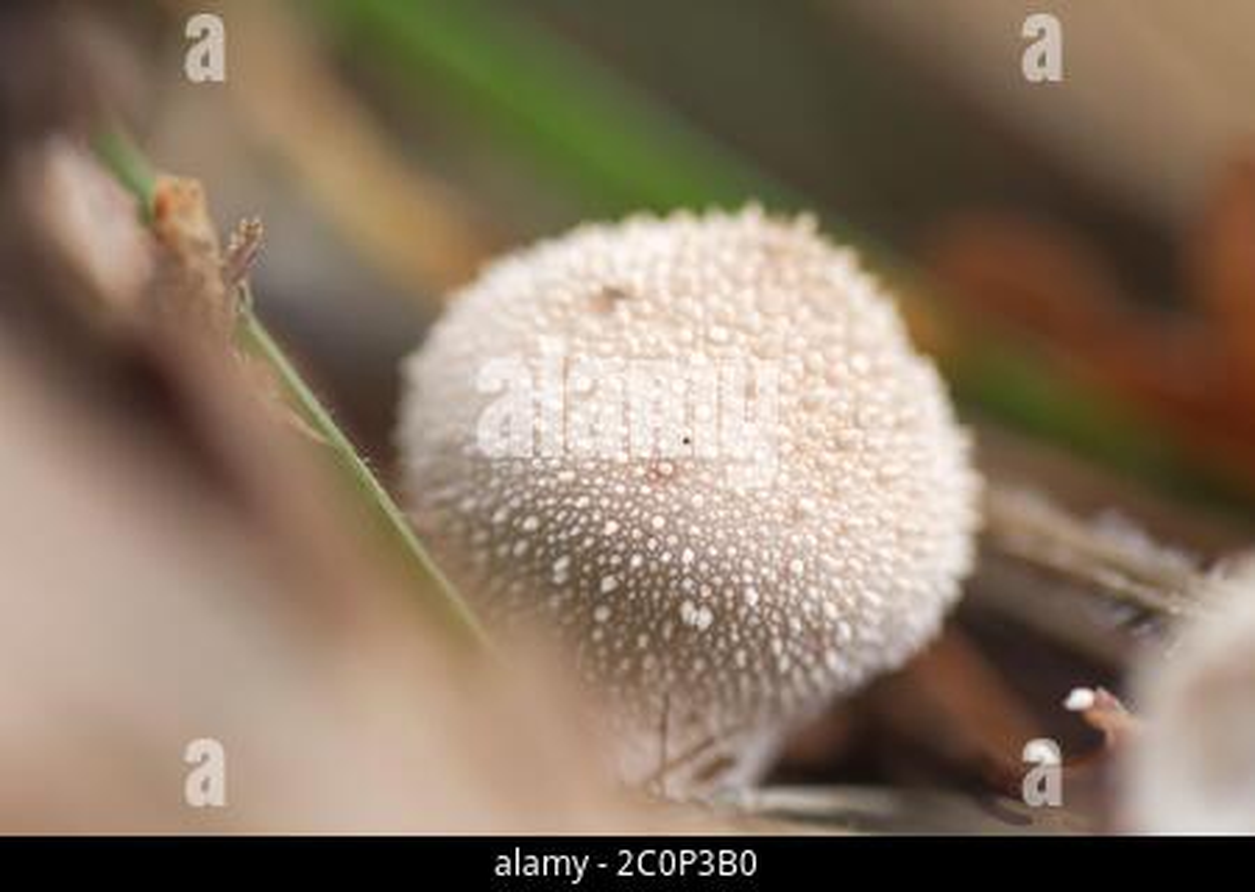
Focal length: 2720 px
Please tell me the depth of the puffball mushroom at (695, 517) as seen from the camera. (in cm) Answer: 13.6
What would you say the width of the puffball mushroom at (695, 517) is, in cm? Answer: 2.9
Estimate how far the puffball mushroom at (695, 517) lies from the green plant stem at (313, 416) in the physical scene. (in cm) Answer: 2.0
